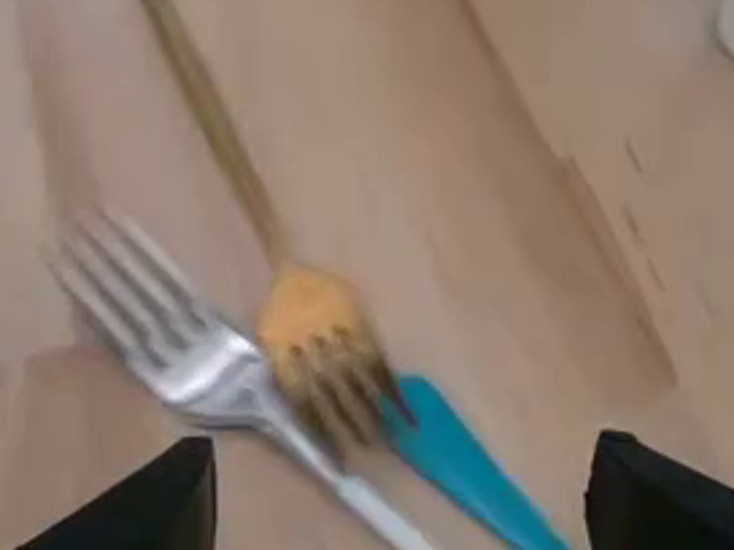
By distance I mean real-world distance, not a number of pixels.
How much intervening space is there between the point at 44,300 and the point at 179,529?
0.521 feet

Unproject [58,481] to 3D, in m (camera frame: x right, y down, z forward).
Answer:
(-0.073, 0.049, 0.201)

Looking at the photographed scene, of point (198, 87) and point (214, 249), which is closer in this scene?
point (214, 249)

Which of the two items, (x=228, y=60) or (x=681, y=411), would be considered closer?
(x=681, y=411)

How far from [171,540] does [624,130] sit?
20.7 cm

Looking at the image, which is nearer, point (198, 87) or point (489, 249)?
point (489, 249)

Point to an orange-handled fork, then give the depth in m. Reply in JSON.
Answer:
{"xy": [284, 435], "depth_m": 0.205}

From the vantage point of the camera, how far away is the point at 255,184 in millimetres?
245

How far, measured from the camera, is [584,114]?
0.26 metres

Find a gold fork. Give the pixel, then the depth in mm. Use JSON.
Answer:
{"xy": [284, 314], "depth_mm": 221}

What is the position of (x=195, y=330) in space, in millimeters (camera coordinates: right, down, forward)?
(-43, 14, 219)

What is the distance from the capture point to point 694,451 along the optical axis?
206 millimetres

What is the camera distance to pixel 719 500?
0.09 m

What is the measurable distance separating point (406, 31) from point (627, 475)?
8.09 inches

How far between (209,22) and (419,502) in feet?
0.54

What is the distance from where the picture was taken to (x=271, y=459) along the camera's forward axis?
0.672 ft

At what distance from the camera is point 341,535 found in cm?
19.5

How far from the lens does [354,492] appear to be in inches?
7.72

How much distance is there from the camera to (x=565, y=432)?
0.21m
